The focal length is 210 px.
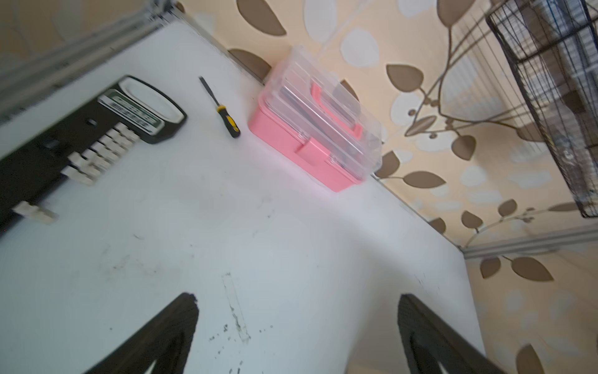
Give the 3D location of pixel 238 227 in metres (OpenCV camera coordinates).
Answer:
(-0.094, 0.061, 0.330)

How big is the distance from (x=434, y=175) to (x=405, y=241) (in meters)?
0.199

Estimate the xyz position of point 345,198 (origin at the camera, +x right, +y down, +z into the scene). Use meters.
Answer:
(0.118, 0.028, 0.514)

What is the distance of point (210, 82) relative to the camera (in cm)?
40.5

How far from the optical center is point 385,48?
413 mm

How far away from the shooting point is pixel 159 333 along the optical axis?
0.235ft

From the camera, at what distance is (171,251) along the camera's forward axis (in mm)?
268

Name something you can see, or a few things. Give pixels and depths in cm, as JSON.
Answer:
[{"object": "black calculator", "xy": [129, 113], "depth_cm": 28.6}]

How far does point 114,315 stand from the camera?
0.218m

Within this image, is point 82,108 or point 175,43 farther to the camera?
point 175,43

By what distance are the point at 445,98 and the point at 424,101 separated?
1.61 inches

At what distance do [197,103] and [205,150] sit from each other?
9.0 centimetres

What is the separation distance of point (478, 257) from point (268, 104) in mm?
958

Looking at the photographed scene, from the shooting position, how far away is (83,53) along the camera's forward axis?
317 millimetres

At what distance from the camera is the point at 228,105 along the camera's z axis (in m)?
0.408

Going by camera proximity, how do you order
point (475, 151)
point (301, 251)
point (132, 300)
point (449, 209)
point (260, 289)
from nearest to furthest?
point (132, 300) → point (260, 289) → point (301, 251) → point (475, 151) → point (449, 209)

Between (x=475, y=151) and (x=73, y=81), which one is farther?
(x=475, y=151)

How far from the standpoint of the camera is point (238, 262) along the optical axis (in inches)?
12.23
